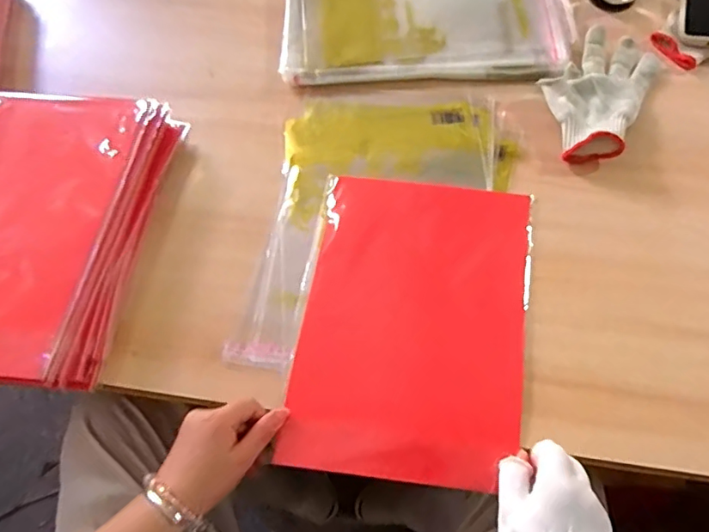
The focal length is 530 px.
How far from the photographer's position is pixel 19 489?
1269 mm

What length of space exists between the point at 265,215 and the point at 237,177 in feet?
0.185

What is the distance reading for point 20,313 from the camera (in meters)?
0.506

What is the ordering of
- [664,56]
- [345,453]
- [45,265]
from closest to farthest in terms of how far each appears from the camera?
[345,453] < [45,265] < [664,56]

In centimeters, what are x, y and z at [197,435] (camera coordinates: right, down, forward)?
(-12.1, 13.4, 44.2)

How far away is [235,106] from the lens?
0.637 meters

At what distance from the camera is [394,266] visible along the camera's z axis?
1.752 feet

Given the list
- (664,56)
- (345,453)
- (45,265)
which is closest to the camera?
(345,453)

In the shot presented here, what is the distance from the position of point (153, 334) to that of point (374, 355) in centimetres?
20.6

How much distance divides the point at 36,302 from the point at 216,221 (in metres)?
0.170

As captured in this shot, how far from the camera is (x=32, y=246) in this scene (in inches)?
21.27

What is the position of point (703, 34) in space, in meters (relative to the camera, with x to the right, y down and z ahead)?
(0.421, -0.279, 0.589)

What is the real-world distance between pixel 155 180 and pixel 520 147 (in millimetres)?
390

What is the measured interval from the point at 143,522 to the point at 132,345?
16.1 centimetres

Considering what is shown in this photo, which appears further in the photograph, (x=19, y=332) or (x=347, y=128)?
(x=347, y=128)

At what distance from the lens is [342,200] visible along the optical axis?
56.8 centimetres

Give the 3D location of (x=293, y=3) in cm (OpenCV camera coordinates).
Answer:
(-7.2, -32.8, 68.0)

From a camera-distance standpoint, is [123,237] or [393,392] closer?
[393,392]

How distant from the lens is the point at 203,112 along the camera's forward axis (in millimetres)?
638

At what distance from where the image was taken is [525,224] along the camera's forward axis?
53.4cm

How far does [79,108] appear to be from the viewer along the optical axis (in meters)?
0.607

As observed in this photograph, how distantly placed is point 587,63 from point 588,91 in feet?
0.147

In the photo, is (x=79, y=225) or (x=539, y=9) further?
(x=539, y=9)
